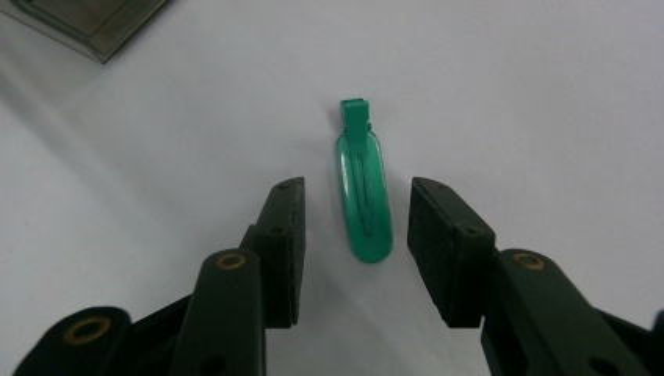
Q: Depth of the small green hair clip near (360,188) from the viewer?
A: 11.1 centimetres.
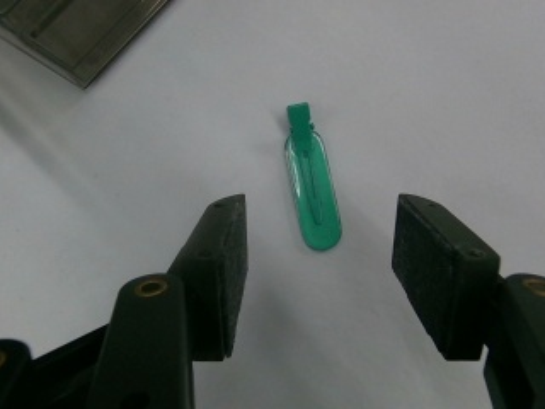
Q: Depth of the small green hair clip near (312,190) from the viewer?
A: 13.6 centimetres.
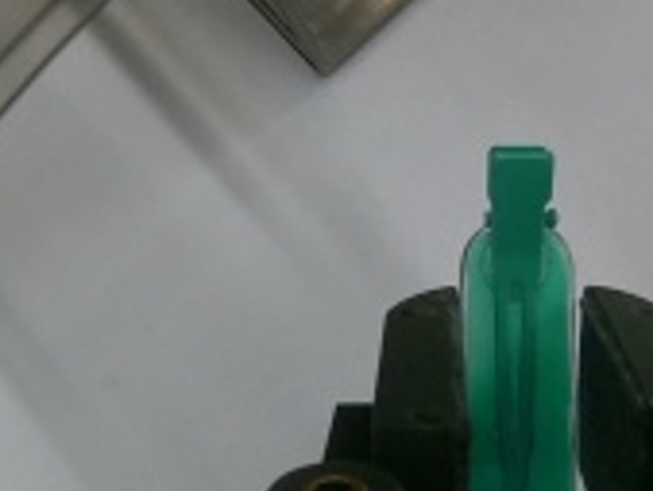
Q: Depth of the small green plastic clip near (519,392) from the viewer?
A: 9.2 centimetres.
